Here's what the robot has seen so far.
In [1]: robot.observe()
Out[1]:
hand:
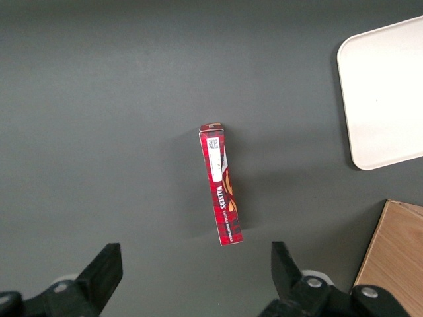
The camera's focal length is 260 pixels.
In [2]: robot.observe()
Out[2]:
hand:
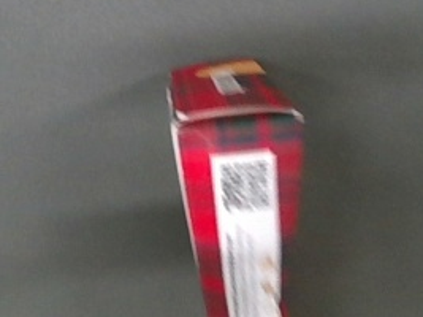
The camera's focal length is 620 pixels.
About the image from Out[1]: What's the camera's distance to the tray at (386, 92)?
about 50.1 cm
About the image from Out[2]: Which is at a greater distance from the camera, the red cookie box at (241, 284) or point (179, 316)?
point (179, 316)
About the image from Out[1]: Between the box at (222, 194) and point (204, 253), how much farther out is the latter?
about 14.2 cm
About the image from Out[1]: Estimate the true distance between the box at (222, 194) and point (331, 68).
about 32.1 cm
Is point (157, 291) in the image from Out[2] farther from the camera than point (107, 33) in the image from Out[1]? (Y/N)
N
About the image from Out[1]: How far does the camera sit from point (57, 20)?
about 46.4 cm
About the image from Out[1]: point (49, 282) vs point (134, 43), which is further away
point (49, 282)
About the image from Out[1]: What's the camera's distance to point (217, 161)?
about 42.5 cm
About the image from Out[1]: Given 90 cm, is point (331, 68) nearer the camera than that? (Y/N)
Y
